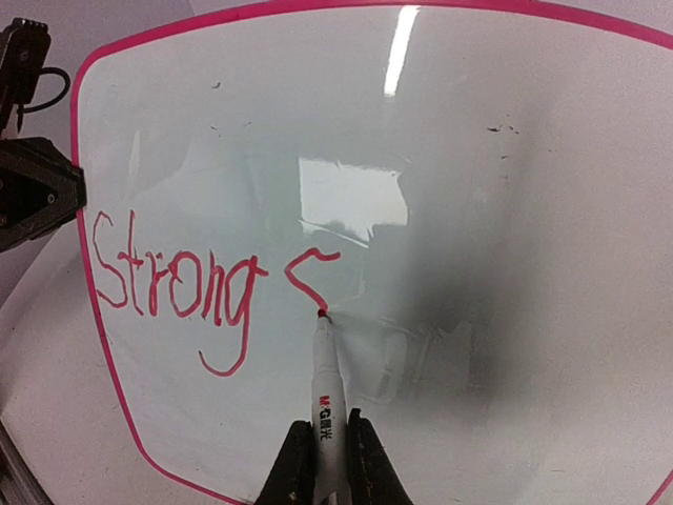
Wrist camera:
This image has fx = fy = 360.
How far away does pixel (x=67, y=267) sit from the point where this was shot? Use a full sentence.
Relative to the camera, pixel (x=67, y=267) sits at a depth of 442 millimetres.
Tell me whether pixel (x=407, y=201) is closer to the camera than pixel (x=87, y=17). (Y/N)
Y
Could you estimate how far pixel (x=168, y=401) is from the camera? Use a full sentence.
The z-distance from the camera to pixel (x=168, y=401) is 192 millimetres.
